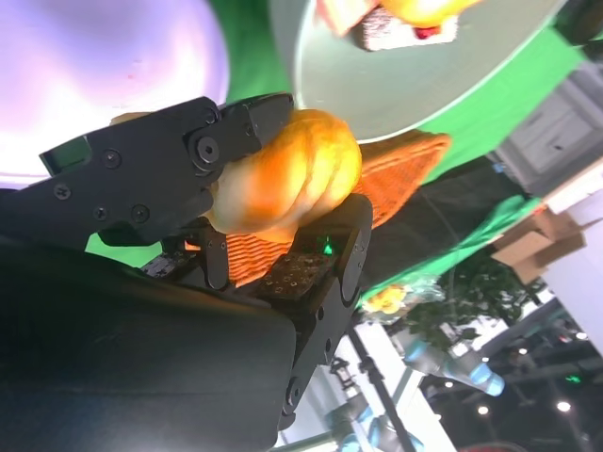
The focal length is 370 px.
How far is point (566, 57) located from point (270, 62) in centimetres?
51.8

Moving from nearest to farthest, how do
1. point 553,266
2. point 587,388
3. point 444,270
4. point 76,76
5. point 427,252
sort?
point 76,76, point 427,252, point 444,270, point 553,266, point 587,388

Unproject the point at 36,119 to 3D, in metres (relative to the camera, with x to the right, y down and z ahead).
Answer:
(-0.162, -0.064, 0.217)

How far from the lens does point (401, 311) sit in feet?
3.592

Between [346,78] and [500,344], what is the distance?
5059 millimetres

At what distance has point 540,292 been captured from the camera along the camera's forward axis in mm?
3609

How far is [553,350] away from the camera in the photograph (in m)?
4.252

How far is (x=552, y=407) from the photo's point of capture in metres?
4.171

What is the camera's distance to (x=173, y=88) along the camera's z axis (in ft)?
0.793

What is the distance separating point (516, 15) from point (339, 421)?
1554 millimetres

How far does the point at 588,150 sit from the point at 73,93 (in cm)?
199.7

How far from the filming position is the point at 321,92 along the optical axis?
256mm

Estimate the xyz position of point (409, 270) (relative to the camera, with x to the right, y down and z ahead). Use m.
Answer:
(0.286, 0.127, 1.023)

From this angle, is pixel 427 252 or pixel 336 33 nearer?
pixel 336 33

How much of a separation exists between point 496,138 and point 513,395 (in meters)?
4.797

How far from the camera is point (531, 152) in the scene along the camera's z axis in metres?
1.808

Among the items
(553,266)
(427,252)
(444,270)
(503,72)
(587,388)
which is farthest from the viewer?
(587,388)

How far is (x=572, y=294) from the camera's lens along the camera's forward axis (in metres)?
2.118

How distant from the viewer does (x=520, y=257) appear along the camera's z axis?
6.579 feet

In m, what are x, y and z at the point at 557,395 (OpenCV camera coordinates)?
(2.916, 1.980, 4.214)

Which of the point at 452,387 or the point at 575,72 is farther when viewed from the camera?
the point at 452,387

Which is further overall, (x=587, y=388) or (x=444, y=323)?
(x=587, y=388)

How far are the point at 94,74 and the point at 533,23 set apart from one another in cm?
27.7
